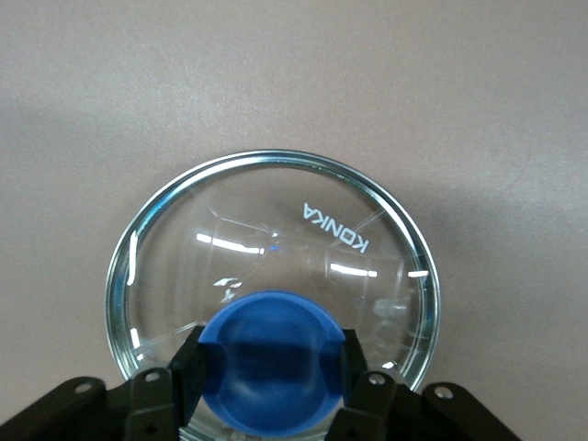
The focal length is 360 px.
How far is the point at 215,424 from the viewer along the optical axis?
19.8 centimetres

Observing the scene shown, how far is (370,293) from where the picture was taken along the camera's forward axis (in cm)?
18.7

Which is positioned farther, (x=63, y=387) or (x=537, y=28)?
(x=537, y=28)

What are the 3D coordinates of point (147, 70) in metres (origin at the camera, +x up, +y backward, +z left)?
(0.077, -0.177, 0.075)

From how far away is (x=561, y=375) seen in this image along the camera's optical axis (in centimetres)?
20.2

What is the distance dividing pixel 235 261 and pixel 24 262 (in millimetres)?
118

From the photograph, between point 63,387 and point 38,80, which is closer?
point 63,387

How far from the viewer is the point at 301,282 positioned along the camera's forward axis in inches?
7.37

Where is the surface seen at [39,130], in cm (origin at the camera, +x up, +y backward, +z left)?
(4.8, -18.2, 13.2)

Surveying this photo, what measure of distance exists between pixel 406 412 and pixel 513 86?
6.40 inches

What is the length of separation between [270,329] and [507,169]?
0.145 metres

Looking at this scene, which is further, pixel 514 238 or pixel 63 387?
pixel 514 238

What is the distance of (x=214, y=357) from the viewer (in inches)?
5.51

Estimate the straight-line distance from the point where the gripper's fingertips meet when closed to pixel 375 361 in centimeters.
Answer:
6.2

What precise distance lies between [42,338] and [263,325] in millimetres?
145

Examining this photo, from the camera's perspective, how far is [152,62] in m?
0.176

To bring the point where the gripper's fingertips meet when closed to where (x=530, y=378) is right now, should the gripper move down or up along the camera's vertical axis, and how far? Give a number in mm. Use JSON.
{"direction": "down", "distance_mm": 26}

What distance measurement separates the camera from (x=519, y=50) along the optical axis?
0.174 metres

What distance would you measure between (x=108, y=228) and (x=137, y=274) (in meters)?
0.030

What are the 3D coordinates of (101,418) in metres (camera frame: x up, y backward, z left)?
(-0.057, -0.103, 0.057)

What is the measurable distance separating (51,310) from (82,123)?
0.343 feet

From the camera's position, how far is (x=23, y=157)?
0.604ft

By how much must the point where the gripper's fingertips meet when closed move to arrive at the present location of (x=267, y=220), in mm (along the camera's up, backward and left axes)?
(64, -18, 5)

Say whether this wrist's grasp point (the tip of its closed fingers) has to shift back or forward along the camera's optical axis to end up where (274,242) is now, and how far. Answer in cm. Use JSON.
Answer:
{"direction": "forward", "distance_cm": 2.0}

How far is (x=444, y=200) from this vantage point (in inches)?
7.33
